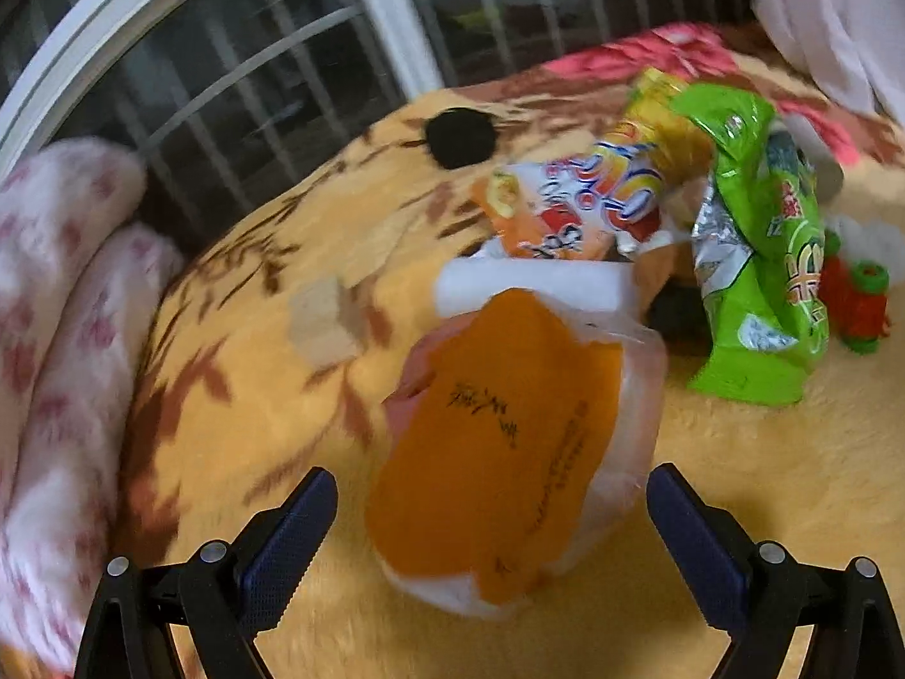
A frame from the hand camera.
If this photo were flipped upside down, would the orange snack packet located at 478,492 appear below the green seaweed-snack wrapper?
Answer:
No.
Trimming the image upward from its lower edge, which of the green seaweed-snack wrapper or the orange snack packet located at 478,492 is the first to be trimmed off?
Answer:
The orange snack packet.
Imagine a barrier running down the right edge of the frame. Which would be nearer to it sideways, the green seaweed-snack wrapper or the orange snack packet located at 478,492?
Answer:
The green seaweed-snack wrapper.
